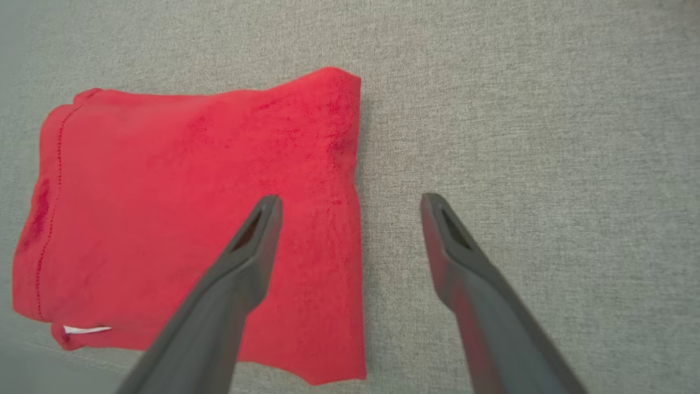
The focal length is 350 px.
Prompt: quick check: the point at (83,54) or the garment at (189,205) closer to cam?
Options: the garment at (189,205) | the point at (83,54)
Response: the garment at (189,205)

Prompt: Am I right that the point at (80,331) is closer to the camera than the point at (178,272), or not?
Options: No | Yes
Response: No

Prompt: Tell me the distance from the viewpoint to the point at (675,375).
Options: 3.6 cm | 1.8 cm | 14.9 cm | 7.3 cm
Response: 14.9 cm

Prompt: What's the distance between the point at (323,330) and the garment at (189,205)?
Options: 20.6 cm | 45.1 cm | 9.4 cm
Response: 9.4 cm

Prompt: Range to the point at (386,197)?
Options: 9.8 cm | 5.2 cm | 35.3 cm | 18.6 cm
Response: 18.6 cm

